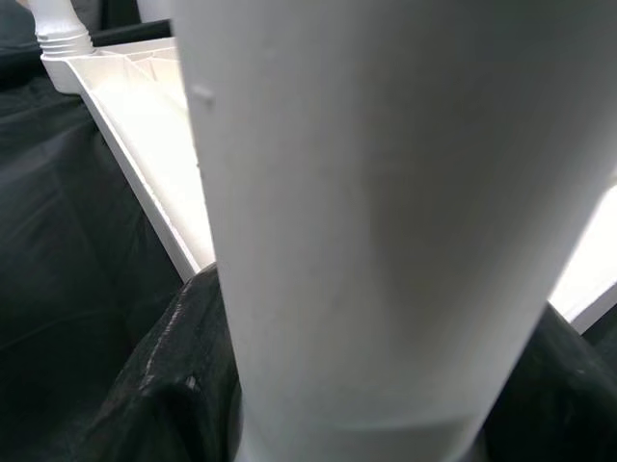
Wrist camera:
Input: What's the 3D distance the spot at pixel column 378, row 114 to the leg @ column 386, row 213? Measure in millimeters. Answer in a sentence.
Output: The real-world distance between the spot at pixel column 378, row 114 and the leg @ column 386, row 213 is approximately 13 millimeters.
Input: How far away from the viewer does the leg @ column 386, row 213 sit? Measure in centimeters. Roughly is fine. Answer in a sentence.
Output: Seen from the camera, the leg @ column 386, row 213 lies at a depth of 5 centimeters.
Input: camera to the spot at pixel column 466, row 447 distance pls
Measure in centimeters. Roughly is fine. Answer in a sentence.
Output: The range from the camera to the spot at pixel column 466, row 447 is 6 centimeters.
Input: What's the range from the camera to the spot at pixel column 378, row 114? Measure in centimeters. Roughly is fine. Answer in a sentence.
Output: The estimated depth of the spot at pixel column 378, row 114 from the camera is 5 centimeters.
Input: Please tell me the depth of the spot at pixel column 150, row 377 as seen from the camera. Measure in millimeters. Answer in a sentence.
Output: In camera coordinates, the spot at pixel column 150, row 377 has a depth of 56 millimeters.
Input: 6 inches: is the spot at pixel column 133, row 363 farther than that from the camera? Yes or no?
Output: no
